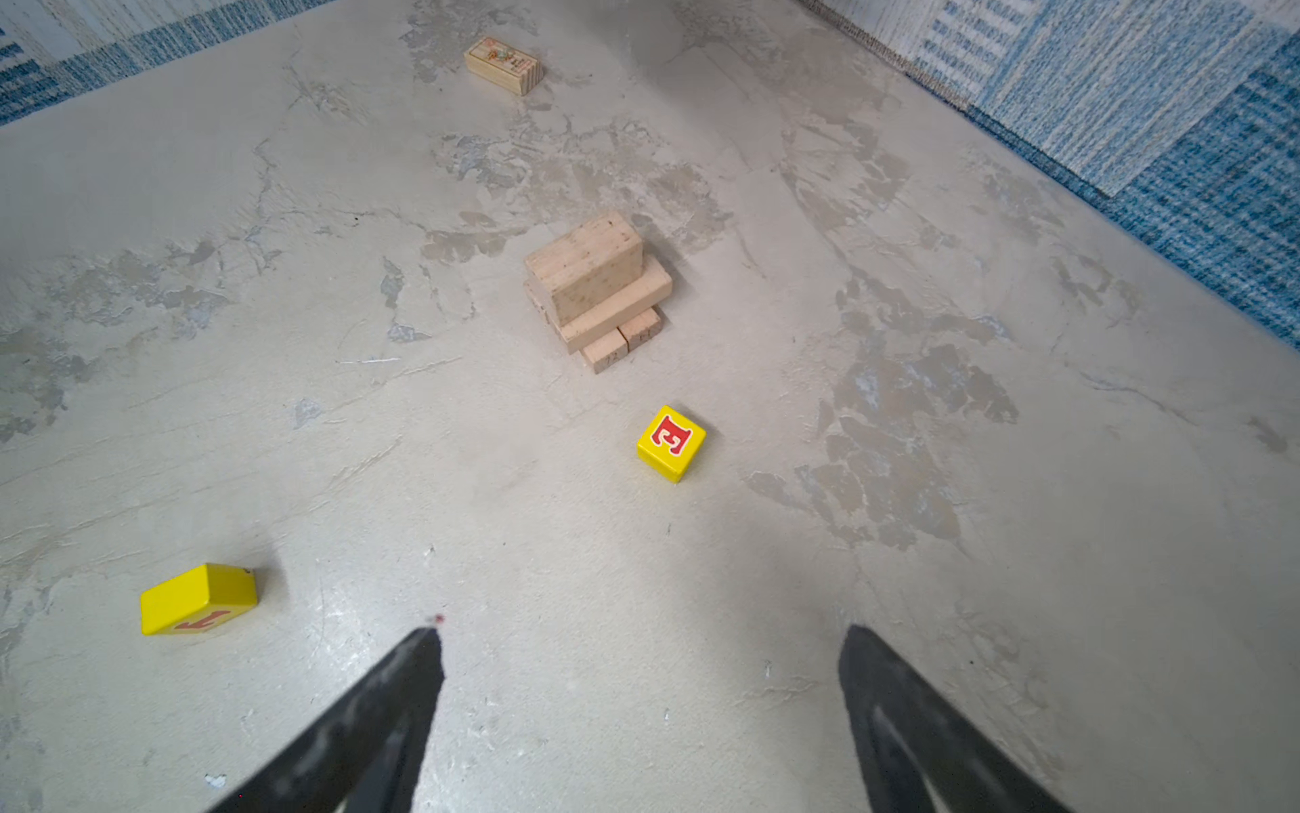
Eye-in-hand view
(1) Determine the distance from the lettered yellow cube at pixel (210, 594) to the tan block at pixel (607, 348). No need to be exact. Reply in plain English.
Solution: Straight-line distance, the lettered yellow cube at pixel (210, 594) to the tan block at pixel (607, 348): 0.22 m.
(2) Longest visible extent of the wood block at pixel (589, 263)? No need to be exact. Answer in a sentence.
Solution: The longest visible dimension of the wood block at pixel (589, 263) is 0.06 m.
